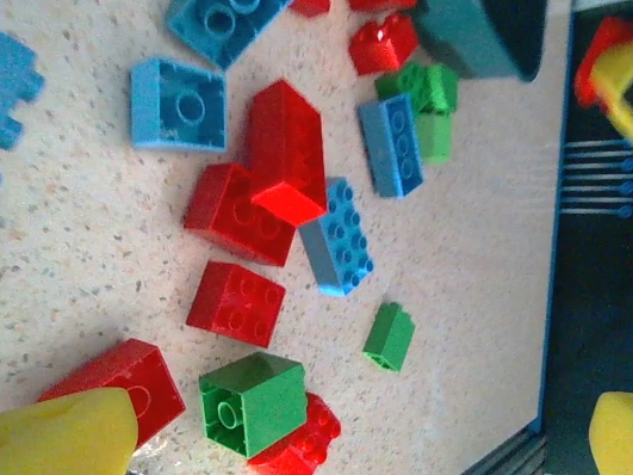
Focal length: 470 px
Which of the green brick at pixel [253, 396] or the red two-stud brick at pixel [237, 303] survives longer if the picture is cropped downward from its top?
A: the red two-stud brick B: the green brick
B
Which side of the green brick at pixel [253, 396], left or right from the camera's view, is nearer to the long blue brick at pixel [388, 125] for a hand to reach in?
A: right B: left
A
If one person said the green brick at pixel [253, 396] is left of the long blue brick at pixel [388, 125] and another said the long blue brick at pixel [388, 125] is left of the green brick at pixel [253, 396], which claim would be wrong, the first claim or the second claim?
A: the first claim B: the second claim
B
